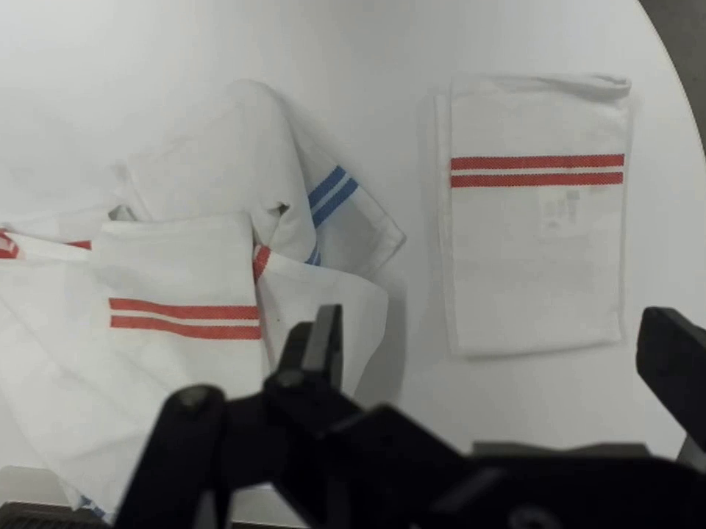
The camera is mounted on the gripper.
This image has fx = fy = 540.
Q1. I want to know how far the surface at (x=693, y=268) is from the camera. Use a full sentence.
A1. The z-distance from the camera to the surface at (x=693, y=268) is 457 mm.

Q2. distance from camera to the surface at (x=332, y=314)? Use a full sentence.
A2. Looking through the camera, the surface at (x=332, y=314) is about 153 mm away.

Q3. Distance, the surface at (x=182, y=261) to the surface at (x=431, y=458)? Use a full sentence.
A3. Measured point to point, the surface at (x=182, y=261) and the surface at (x=431, y=458) are 348 mm apart.

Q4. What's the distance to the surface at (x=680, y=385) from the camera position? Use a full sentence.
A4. The distance between the lens and the surface at (x=680, y=385) is 132 mm.

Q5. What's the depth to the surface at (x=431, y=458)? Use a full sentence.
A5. The surface at (x=431, y=458) is at a depth of 86 mm.

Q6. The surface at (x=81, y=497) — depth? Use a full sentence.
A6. The z-distance from the camera to the surface at (x=81, y=497) is 451 mm.

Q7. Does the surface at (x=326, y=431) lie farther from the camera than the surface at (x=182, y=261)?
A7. No.

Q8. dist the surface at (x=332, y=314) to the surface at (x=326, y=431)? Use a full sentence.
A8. The straight-line distance between the surface at (x=332, y=314) and the surface at (x=326, y=431) is 58 mm.

